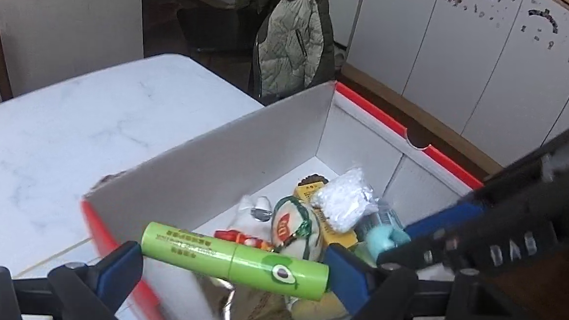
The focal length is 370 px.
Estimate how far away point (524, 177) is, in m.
0.157
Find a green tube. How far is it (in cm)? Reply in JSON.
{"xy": [195, 252], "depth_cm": 14.6}
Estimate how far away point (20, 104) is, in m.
0.464
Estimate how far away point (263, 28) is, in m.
1.281
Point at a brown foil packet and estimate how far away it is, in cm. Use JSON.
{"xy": [250, 313], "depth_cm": 24.7}
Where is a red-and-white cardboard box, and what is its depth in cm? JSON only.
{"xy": [326, 131], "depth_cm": 41.0}
